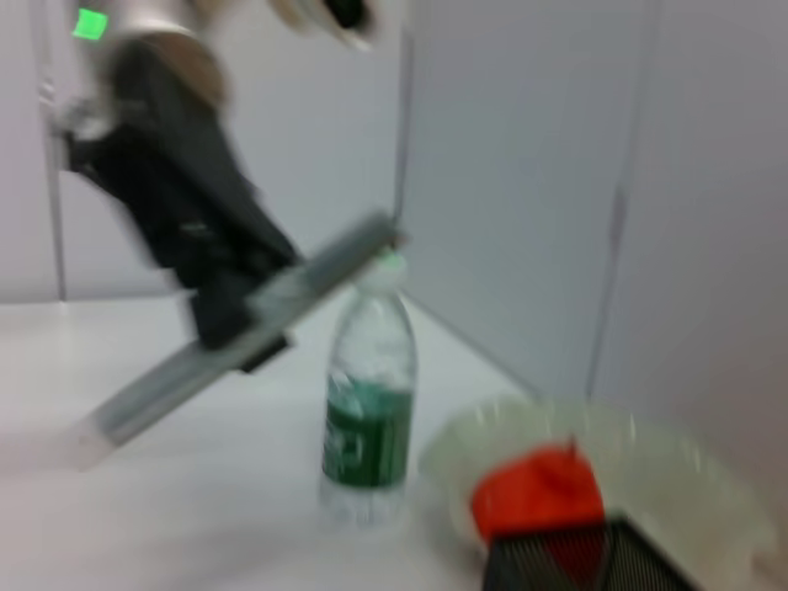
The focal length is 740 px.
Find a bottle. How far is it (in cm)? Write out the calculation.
Pixel: (373, 357)
Edges: (327, 384), (414, 392)
Size in pixels = sqrt((414 - 327)^2 + (392 - 384)^2) = 87 px
True size ≈ 5.7 cm
Depth = focal length * true size / size in pixels = 740 * 5.7 / 87 = 48.5 cm
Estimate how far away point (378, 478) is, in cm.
48.9
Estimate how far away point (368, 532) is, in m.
0.498
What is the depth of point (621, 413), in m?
0.577
